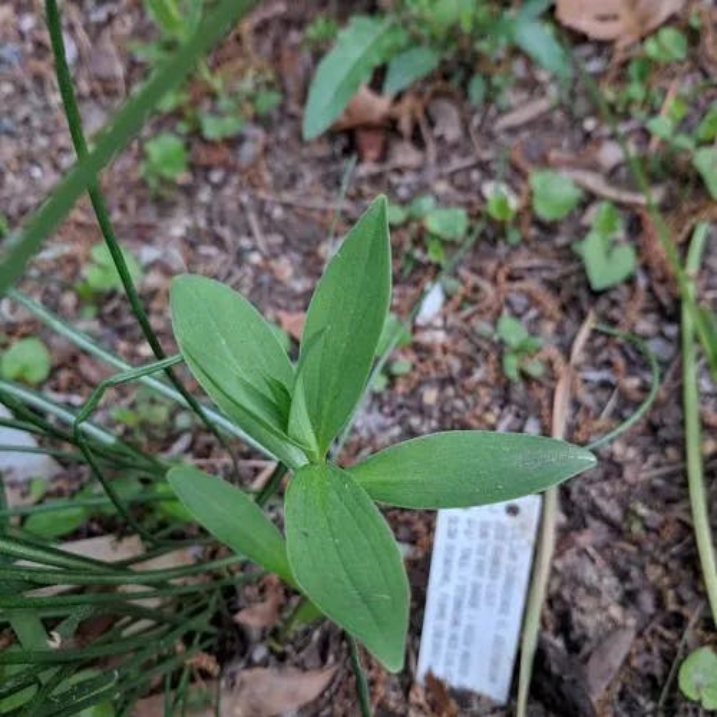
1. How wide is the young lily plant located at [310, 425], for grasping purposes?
11.8 cm
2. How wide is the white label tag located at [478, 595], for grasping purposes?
3.4 cm
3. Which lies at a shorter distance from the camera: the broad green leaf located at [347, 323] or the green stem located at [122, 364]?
the broad green leaf
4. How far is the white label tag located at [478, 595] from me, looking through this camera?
42.8 cm
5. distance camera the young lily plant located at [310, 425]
33.7 cm
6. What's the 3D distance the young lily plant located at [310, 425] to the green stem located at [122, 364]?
10.1 cm
